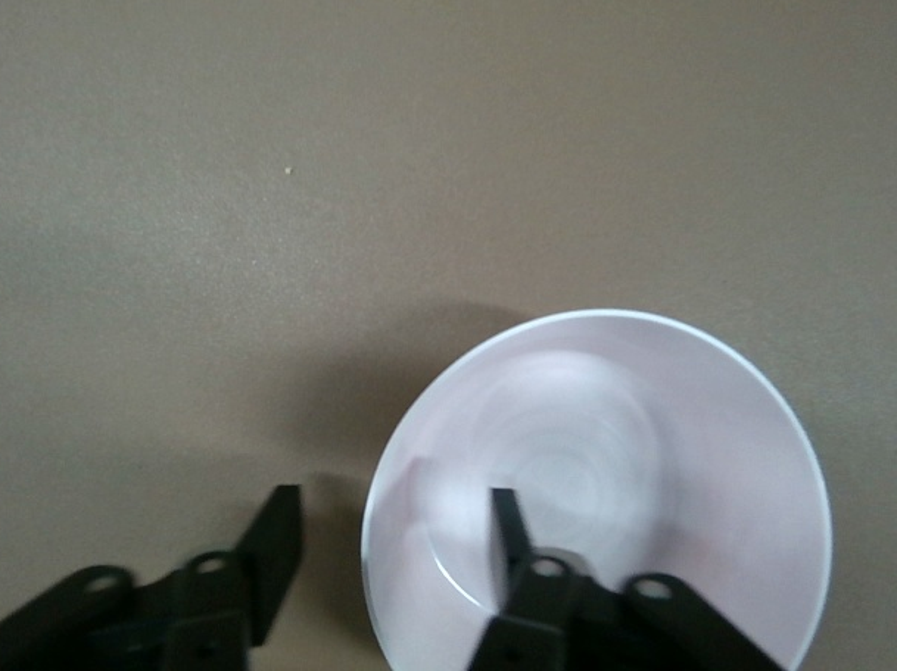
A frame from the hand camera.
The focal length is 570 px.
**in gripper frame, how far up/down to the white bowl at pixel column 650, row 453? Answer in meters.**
0.020 up

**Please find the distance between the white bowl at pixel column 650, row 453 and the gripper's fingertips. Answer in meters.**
0.083

